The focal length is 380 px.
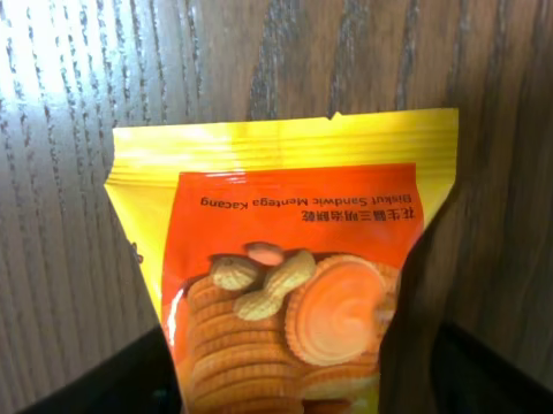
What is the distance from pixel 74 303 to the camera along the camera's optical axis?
9.8 centimetres

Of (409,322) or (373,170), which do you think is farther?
(409,322)

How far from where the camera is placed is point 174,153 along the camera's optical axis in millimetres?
73

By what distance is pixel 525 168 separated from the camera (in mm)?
86

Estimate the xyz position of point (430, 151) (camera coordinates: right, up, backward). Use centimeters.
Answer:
(2.9, 1.1, -6.9)

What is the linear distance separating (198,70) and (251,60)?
0.038 feet

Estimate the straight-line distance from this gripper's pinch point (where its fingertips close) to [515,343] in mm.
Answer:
61

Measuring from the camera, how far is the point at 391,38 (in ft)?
0.26

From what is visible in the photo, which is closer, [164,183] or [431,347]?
[164,183]

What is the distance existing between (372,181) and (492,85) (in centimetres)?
4.0

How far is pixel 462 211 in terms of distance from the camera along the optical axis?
89 mm

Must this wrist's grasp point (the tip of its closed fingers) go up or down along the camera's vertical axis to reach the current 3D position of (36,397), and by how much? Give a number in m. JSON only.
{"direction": "down", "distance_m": 0.018}

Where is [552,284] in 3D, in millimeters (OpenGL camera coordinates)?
(75, -21, -95)

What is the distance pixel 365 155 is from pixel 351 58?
24 millimetres

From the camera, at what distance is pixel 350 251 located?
0.07 meters

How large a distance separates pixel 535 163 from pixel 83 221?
0.357ft

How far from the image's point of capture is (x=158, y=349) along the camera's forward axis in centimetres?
8.0

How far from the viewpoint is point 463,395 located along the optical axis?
2.94 inches

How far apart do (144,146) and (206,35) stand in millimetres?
27

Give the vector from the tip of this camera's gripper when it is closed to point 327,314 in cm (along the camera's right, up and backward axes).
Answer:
(0.2, 1.5, 3.0)

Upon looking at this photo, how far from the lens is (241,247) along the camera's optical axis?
0.07 meters

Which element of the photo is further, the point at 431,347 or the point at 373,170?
the point at 431,347

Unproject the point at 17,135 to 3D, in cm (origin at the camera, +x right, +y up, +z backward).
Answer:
(-5.6, 1.6, -8.6)

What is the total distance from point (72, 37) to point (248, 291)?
6.4 centimetres

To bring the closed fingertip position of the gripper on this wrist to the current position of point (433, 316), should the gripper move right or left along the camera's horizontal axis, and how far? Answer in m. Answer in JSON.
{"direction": "right", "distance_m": 0.035}
